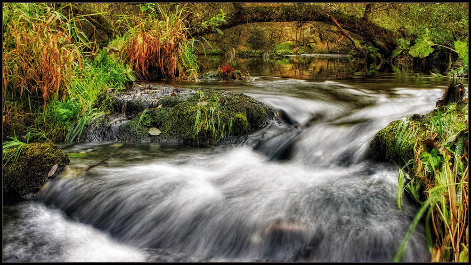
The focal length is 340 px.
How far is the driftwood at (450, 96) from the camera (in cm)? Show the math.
Opposite edges: (436, 106), (462, 84)
Real span: about 31.7 cm
Span in the image = sqrt((462 - 436)^2 + (106 - 84)^2) = 34 px
Distance = focal length * real span / span in the image = 340 * 31.7 / 34 = 317.0 cm
